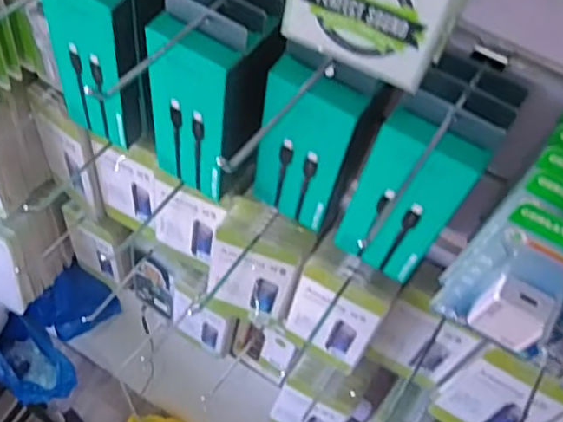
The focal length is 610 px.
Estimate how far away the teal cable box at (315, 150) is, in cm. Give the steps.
Endpoints: (342, 65), (280, 213)
Real size: about 12.6 cm
Size in the image = sqrt((342 - 280)^2 + (213 - 65)^2) = 160 px
Distance = focal length * real size / size in the image = 610 * 12.6 / 160 = 48.0 cm
